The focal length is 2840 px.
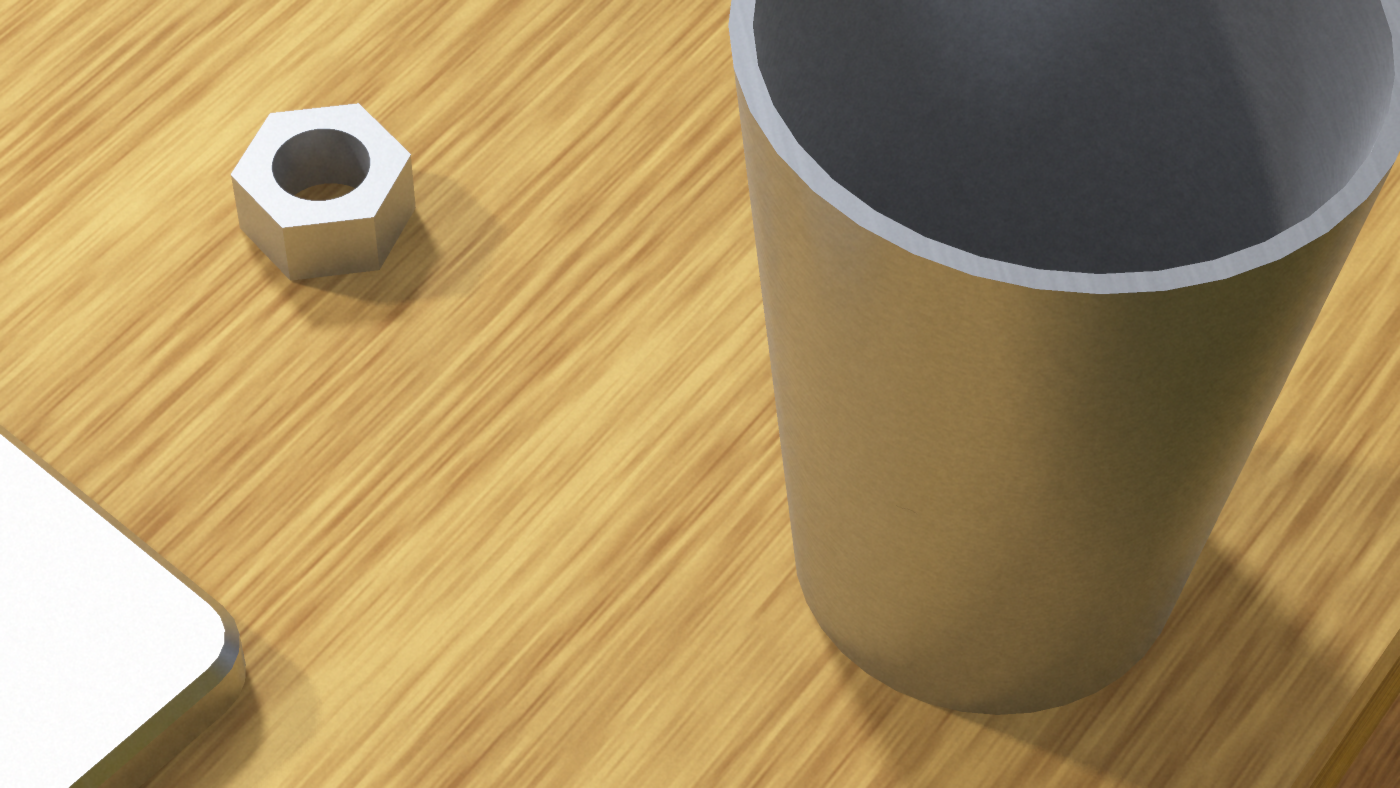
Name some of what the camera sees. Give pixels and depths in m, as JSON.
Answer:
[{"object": "nut", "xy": [317, 160], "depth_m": 0.478}]

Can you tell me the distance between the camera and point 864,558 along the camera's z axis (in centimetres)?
39.5

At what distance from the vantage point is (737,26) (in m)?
0.35

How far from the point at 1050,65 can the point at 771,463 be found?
83mm

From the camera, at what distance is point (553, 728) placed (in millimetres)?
418

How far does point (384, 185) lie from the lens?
1.524 feet

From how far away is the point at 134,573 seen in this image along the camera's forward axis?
0.42 meters

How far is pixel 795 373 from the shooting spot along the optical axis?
375 mm

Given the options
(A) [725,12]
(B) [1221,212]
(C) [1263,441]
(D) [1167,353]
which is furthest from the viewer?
(A) [725,12]

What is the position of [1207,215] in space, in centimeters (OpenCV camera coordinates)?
(7.2, -2.5, 40.5)

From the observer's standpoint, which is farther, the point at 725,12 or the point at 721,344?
the point at 725,12

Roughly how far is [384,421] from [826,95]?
0.10 meters

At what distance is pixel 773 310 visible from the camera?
37.2cm

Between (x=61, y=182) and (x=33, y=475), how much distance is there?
72mm

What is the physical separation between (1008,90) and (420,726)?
126 millimetres

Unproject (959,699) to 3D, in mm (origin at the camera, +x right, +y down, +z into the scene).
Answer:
(38, 45, 417)

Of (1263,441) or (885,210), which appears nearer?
(885,210)

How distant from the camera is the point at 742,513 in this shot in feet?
1.45
